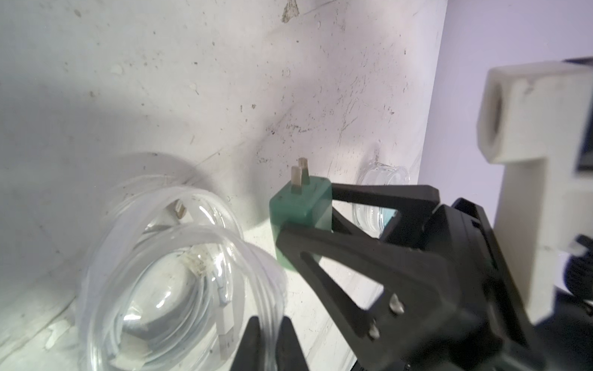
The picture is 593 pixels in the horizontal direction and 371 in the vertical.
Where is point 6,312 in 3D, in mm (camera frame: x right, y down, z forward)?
(-98, 40, 77)

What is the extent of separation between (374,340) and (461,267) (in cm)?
5.2

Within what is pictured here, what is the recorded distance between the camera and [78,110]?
0.279 feet

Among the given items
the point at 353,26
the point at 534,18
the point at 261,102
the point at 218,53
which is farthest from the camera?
the point at 534,18

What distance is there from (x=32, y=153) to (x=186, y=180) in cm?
5.9

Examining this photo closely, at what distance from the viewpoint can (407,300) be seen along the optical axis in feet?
0.36

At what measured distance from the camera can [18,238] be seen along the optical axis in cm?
7.6

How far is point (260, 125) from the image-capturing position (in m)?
0.17

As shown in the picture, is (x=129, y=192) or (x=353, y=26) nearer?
(x=129, y=192)

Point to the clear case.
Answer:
(168, 289)

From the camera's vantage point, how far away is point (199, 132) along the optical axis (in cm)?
12.8

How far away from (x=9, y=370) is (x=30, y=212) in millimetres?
53

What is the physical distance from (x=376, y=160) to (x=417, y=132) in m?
0.25

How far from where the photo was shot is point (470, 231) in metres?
0.15

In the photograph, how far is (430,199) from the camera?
0.523ft

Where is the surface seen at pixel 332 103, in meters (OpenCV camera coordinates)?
(0.032, -0.072, 0.241)

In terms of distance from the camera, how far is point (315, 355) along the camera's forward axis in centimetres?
29.9
